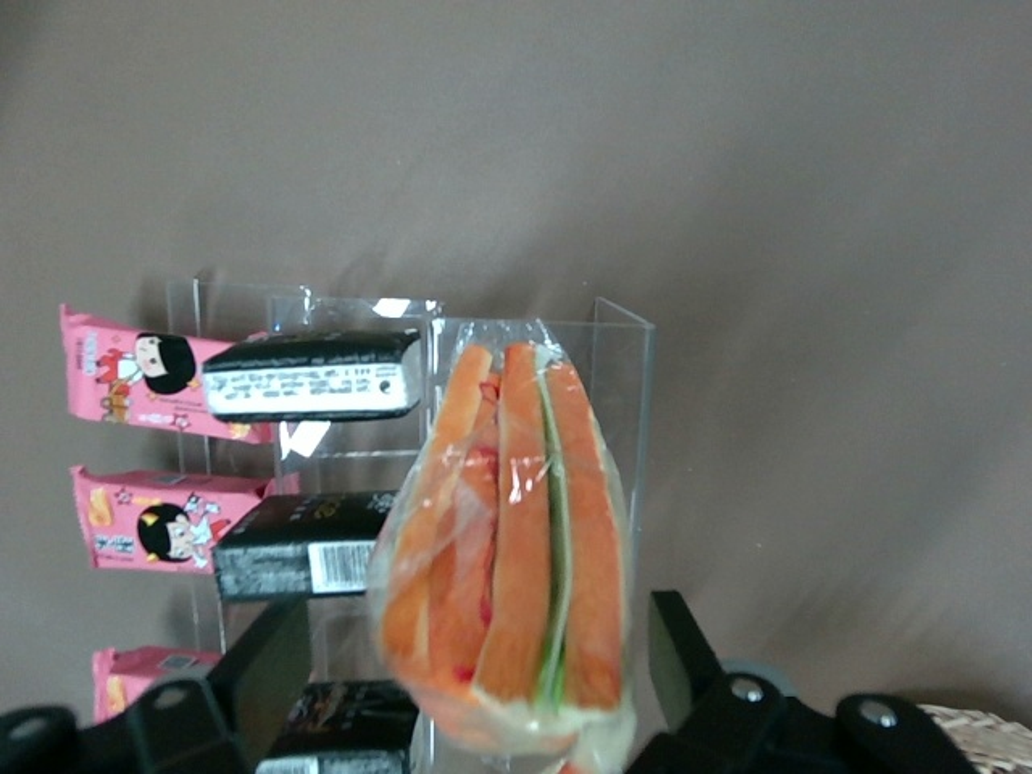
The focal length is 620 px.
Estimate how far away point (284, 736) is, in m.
0.266
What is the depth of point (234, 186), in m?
0.353
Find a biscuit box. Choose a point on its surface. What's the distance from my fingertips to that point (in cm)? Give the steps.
Where the fingertips would meet: pixel (484, 601), depth ≈ 15.5 cm
Biscuit box: pixel (145, 520), depth ≈ 32.1 cm
Forward = object depth − fingertip depth = 32.1 − 15.5 = 16.6 cm
Right of the fingertips ≈ -18.7 cm
Down from the fingertips ≈ 1.6 cm
Total distance = √(forward² + right² + down²) = √(16.6² + (-18.7)² + 1.6²) = 25.1 cm
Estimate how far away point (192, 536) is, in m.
0.322
